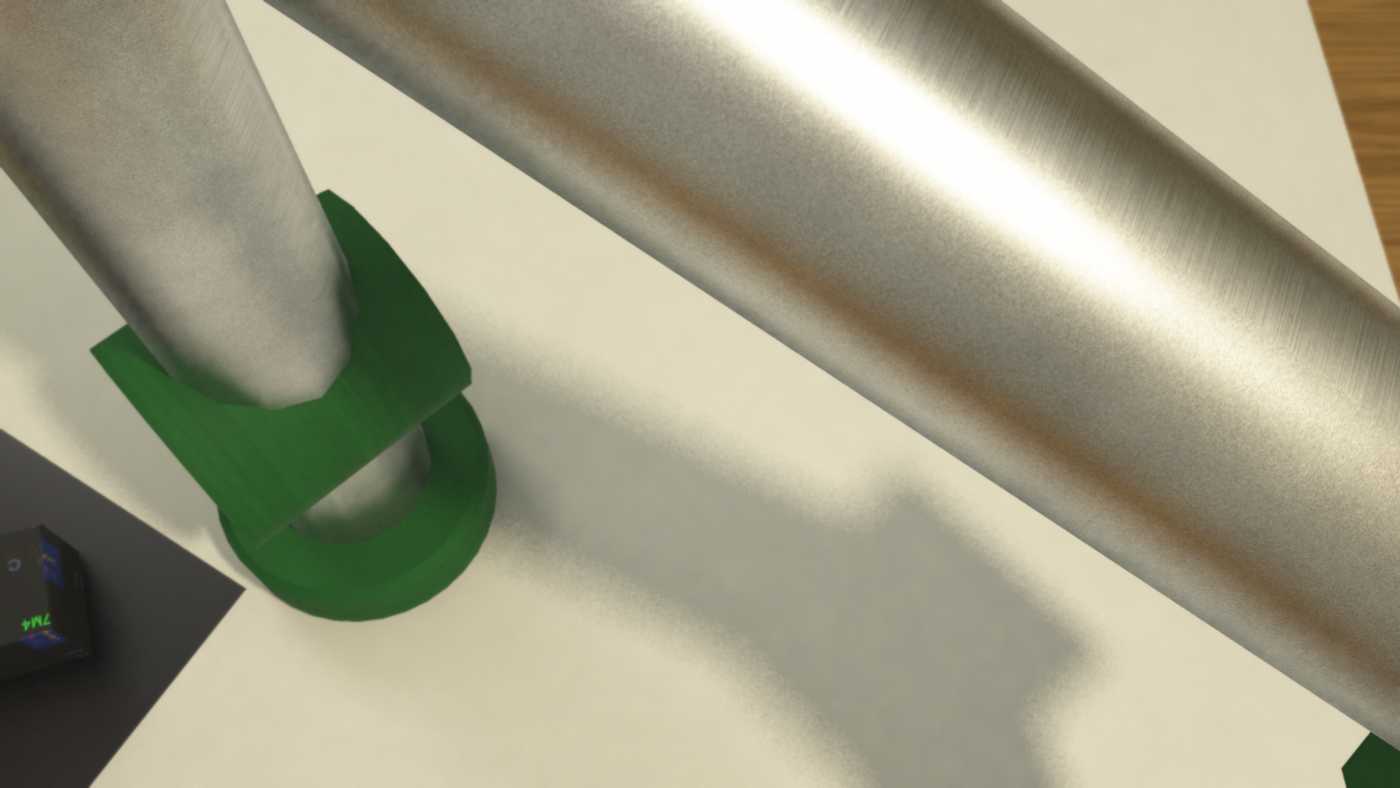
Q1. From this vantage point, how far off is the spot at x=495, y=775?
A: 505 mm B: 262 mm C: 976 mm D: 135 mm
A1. A

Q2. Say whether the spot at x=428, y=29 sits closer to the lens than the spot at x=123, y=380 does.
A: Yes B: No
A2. A

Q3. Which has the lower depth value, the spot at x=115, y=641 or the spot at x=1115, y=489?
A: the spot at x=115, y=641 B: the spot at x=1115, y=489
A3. B

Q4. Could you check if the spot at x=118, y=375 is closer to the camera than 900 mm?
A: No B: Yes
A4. B

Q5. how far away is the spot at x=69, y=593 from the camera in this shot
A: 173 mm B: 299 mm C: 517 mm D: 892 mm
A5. C

